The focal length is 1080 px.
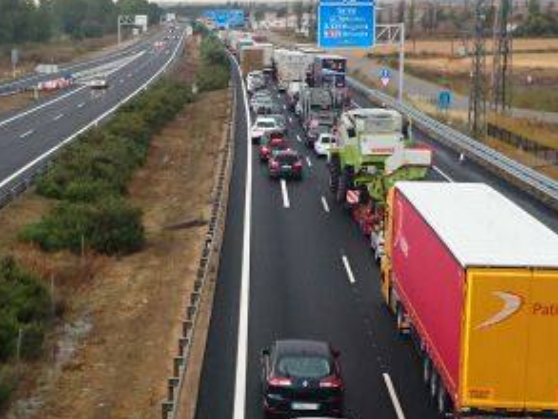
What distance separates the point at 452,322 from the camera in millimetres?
19618

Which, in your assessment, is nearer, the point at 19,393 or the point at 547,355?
the point at 547,355

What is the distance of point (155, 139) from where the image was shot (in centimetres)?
7028

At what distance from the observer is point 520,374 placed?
1843cm

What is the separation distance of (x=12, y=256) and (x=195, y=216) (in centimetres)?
1266

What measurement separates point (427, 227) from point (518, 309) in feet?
14.5

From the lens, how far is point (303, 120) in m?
76.9

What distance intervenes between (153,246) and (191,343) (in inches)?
552

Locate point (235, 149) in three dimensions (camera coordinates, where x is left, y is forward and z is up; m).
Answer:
(2.61, 63.41, 3.47)

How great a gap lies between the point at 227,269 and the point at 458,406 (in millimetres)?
15539

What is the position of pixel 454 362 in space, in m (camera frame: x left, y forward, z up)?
(-3.10, 19.39, -2.74)

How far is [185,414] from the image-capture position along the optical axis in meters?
21.2

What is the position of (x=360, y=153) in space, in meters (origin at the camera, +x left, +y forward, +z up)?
(-3.20, 43.21, 2.20)

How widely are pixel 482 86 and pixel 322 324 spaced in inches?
2095

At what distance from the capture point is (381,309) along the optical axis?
2942 cm

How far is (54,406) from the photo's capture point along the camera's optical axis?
22.8 m

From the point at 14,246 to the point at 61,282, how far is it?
16.1 feet

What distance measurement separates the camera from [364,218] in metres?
39.7

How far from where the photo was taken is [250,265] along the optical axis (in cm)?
3392
